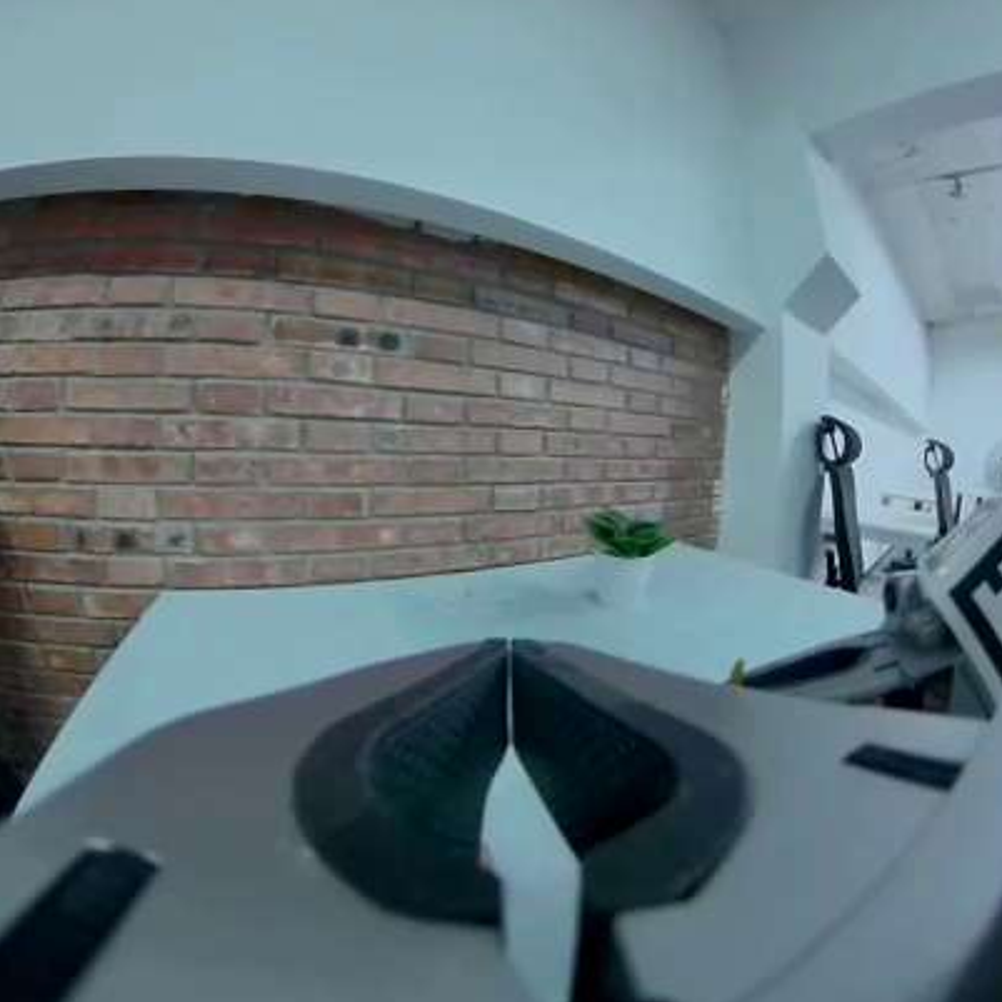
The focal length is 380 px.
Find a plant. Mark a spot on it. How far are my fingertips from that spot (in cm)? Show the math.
Where the fingertips would meet: pixel (533, 635), depth ≈ 11.0 cm
Plant: pixel (618, 535), depth ≈ 59.6 cm
Ahead = object depth - fingertip depth = 59.6 - 11.0 = 48.6 cm
Right of the fingertips ≈ 17.4 cm
Down from the fingertips ≈ 6.8 cm
Distance = sqrt(ahead^2 + right^2 + down^2) = sqrt(48.6^2 + 17.4^2 + 6.8^2) = 52.1 cm
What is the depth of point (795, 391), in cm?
101.2
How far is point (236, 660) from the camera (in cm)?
37.1
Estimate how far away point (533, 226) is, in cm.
61.2
